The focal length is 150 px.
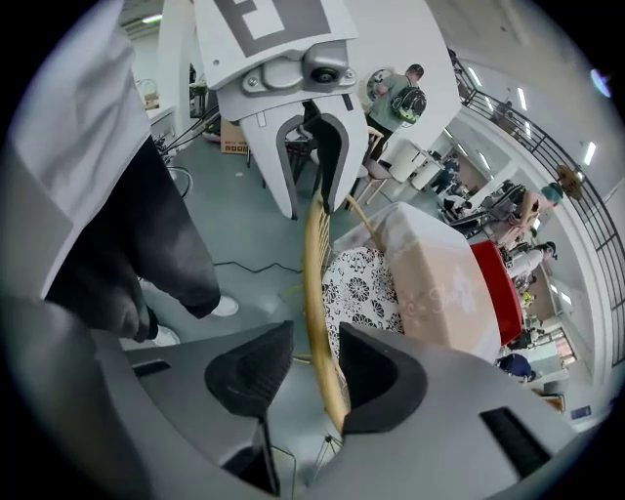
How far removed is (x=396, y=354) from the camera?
0.187ft

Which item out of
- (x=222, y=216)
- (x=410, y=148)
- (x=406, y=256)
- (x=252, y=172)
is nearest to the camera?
(x=406, y=256)

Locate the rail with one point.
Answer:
(318,293)

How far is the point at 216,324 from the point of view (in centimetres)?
61.3

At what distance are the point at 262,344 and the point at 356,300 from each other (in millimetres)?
404

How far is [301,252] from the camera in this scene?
100.6 cm

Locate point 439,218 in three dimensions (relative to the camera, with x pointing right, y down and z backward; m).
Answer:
(2.599, -0.668, -2.517)

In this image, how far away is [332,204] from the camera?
0.465ft

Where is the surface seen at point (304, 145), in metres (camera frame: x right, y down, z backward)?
(-0.093, -0.856, -1.051)

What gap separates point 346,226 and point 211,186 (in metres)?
1.211

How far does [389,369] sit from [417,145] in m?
3.375

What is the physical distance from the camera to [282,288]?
2.744ft

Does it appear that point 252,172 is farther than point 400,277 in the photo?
Yes

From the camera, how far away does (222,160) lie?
3.914 feet

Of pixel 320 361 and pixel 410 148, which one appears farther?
pixel 410 148

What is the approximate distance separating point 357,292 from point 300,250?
0.630 m

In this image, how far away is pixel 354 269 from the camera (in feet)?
1.499

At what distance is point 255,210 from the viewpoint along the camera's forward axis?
1044 millimetres
